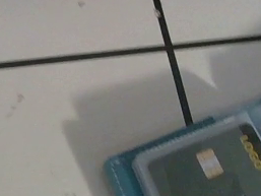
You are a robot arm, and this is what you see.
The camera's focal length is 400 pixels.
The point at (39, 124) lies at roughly 18.6 cm from the camera.
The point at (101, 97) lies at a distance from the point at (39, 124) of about 3.3 cm.
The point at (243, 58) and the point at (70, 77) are 9.1 cm apart.
